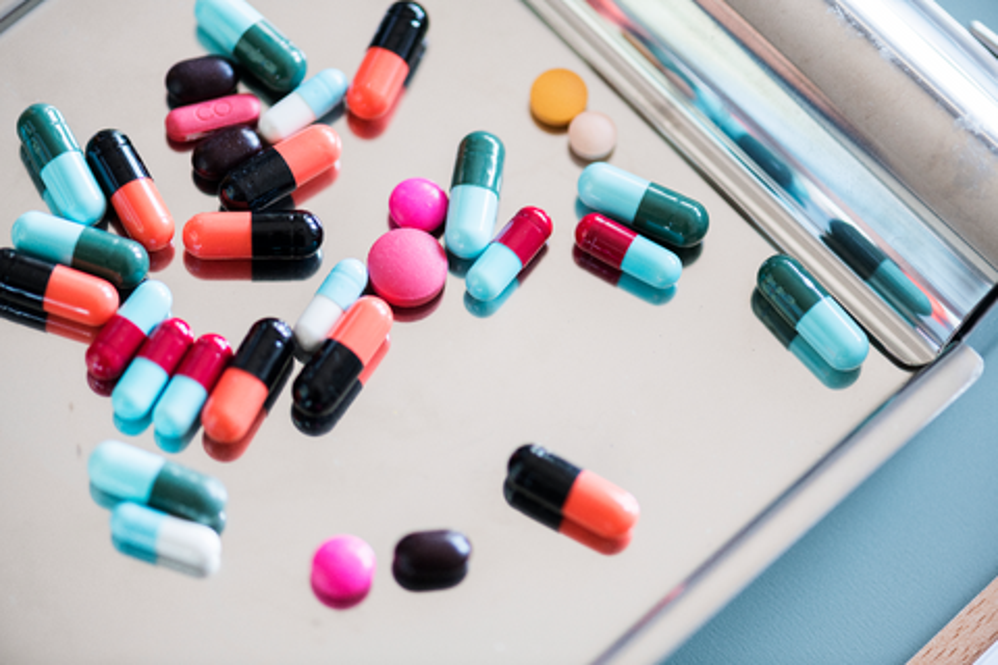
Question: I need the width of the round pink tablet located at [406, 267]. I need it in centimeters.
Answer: 1.1

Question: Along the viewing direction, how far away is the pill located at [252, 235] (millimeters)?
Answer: 162

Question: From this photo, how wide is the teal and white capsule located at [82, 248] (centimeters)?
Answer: 0.5

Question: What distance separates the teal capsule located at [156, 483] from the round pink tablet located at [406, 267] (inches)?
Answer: 1.6

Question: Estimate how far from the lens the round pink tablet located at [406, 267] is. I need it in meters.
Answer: 0.161

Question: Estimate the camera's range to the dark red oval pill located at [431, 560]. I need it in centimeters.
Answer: 14.9

